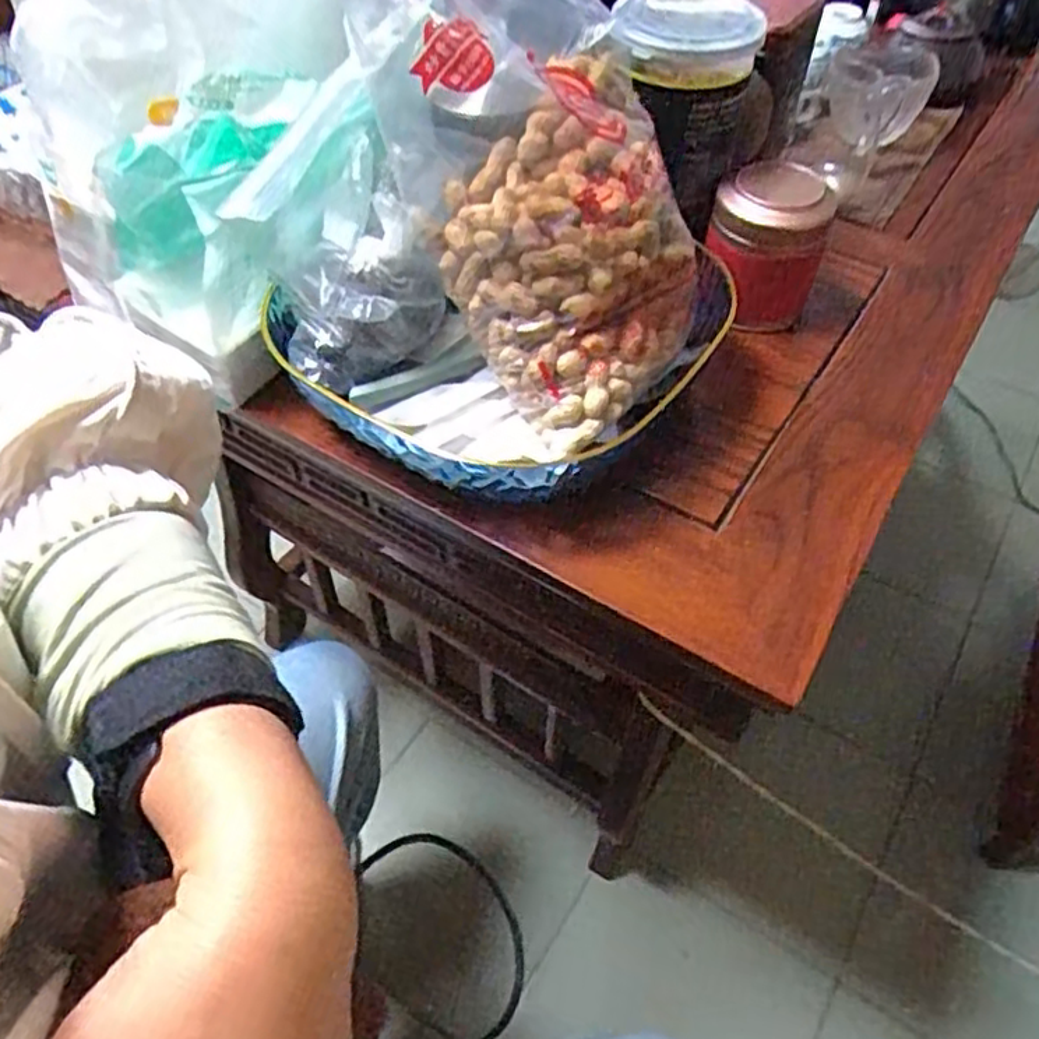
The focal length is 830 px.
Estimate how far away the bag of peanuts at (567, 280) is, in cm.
41.1
